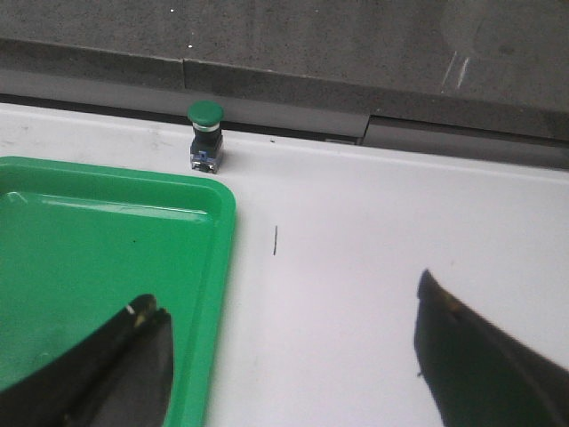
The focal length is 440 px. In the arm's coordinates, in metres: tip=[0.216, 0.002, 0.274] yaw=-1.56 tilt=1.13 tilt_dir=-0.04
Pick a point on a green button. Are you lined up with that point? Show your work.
Green button: at (204, 113)
Spot straight below the gripper: below the picture
Gap right in the picture ≈ -0.071 m
Gap up in the picture ≈ 0.336 m
Picture right, in the arm's axes = (cos(yaw), sin(yaw)) = (cos(-1.56), sin(-1.56)) = (0.011, -1.000)
Picture up, in the arm's axes = (-sin(yaw), cos(yaw)) = (1.000, 0.011)
Move = gap right × picture right + gap up × picture up = -0.071 × (0.011, -1.000) + 0.336 × (1.000, 0.011) = (0.335, 0.075) m
New position = tip + move = (0.216, 0.002) + (0.335, 0.075) = (0.551, 0.077) m
Distance to move = √(0.335² + 0.075²) = 0.343 m
Lined up (within 0.02 m)? 0.343 ≥ 0.02, so no
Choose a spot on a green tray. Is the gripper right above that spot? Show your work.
Green tray: at (95, 236)
Spot straight below the gripper: below the picture
Gap right in the picture ≈ -0.169 m
Gap up in the picture ≈ 0.221 m
Picture right, in the arm's axes = (cos(yaw), sin(yaw)) = (cos(-1.56), sin(-1.56)) = (0.011, -1.000)
Picture up, in the arm's axes = (-sin(yaw), cos(yaw)) = (1.000, 0.011)
Move = gap right × picture right + gap up × picture up = -0.169 × (0.011, -1.000) + 0.221 × (1.000, 0.011) = (0.219, 0.171) m
New position = tip + move = (0.216, 0.002) + (0.219, 0.171) = (0.435, 0.173) m
Distance to move = √(0.219² + 0.171²) = 0.278 m
Lined up (within 0.02 m)? 0.278 ≥ 0.02, so no
